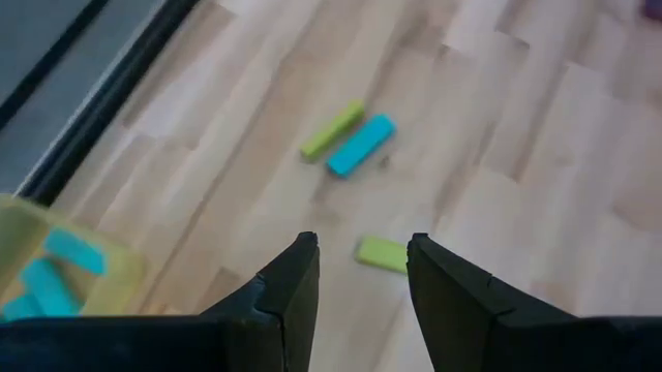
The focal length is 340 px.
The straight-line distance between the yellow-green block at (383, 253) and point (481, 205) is 0.11 m.
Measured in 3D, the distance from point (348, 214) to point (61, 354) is 0.29 m.
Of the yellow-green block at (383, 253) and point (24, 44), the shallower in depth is the yellow-green block at (383, 253).
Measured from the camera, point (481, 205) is 0.33 m away.
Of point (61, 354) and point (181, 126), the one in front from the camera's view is point (61, 354).
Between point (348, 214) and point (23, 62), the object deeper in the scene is point (23, 62).
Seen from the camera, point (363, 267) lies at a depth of 0.31 m.
